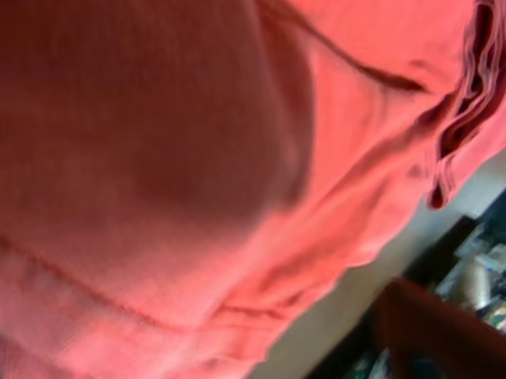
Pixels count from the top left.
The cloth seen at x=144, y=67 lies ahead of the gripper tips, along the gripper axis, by 0.7 cm.
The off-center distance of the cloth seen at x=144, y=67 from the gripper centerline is 1.0 cm left.
